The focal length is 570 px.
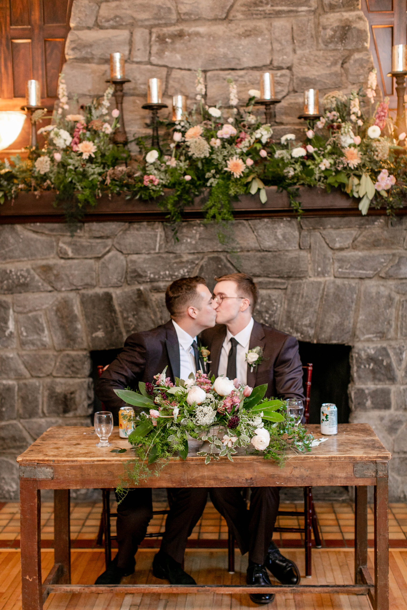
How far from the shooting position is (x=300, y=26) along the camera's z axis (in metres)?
3.52

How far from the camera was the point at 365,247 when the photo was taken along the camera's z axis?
3430 mm

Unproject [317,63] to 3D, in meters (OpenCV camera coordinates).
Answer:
(0.71, -1.50, 3.52)

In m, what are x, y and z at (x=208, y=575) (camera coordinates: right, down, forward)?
(0.03, 1.31, 2.74)

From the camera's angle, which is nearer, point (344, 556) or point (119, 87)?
point (344, 556)

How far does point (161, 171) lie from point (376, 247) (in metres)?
1.37

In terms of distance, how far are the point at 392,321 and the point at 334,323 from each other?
35 cm

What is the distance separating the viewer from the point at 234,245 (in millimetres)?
3457

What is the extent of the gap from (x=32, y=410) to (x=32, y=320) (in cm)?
58

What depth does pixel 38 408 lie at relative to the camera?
363cm

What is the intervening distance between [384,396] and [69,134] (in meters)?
2.49

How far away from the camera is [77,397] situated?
11.9 ft

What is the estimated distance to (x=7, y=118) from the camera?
344 centimetres

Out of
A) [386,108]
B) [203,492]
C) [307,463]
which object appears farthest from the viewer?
[386,108]

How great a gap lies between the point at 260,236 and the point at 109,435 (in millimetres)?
1603

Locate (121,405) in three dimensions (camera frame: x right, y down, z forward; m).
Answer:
(-0.40, 0.49, 2.77)

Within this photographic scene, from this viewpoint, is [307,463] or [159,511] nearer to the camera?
[307,463]

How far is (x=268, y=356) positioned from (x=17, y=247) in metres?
1.73

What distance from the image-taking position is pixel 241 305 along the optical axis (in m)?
3.00

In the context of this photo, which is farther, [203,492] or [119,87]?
[119,87]

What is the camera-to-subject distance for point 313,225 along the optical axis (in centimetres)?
342

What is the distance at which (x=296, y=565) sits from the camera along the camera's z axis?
285 cm

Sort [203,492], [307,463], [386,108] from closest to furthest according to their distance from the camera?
[307,463] < [203,492] < [386,108]
